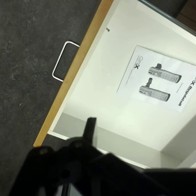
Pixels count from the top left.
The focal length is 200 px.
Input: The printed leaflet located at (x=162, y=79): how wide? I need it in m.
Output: 0.196 m
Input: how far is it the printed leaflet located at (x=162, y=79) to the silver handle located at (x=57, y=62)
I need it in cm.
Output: 88.5 cm
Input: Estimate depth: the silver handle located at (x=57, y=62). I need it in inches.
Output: 49.2 in
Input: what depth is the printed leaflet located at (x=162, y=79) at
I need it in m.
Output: 0.522 m
